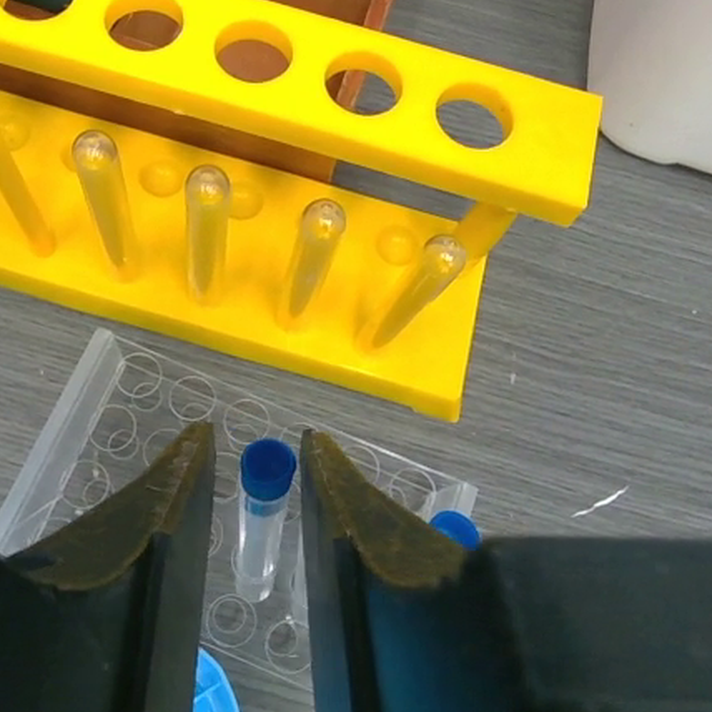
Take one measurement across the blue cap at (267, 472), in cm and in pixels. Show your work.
True size ≈ 1.4 cm
Edges: (267, 438), (267, 499)
Size in the image = 499 - 438 = 61 px
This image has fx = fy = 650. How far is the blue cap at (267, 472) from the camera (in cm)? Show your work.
Distance = focal length * true size / size in the image = 650 * 1.4 / 61 = 14.9 cm
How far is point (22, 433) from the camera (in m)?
0.233
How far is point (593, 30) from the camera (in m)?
0.297
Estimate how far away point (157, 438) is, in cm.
23.6
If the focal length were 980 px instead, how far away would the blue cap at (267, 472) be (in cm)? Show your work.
Distance = focal length * true size / size in the image = 980 * 1.4 / 61 = 22.5 cm
